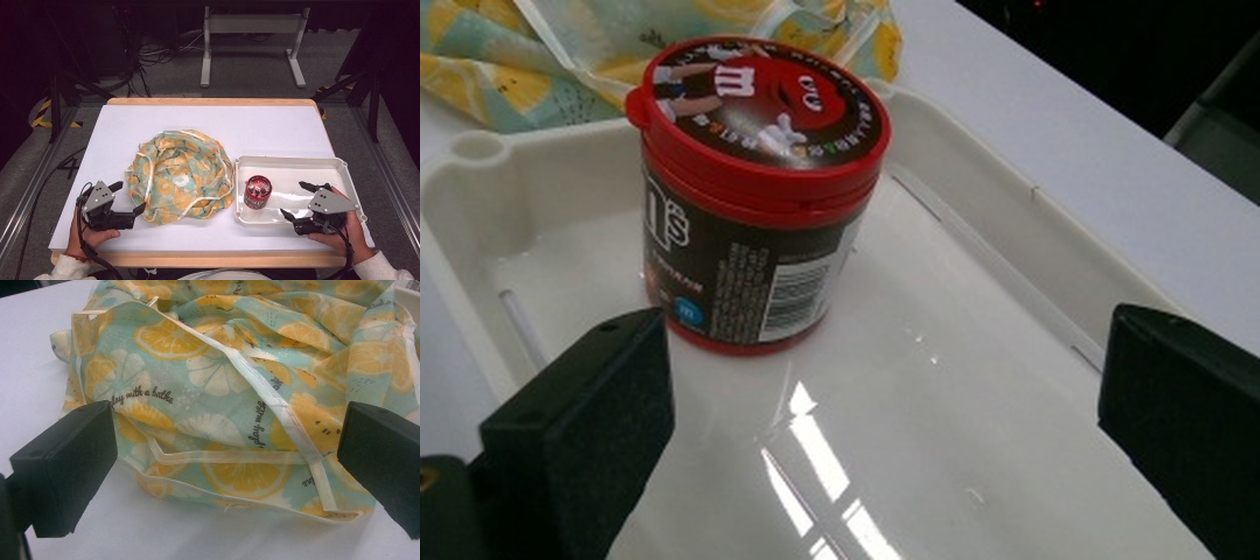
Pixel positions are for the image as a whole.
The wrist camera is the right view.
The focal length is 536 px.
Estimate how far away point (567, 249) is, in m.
0.18
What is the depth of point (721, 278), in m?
0.14
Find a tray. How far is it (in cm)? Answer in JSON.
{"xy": [445, 184], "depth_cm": 14.6}
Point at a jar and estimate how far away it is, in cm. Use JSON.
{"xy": [750, 195], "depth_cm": 12.3}
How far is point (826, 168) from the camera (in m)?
0.12
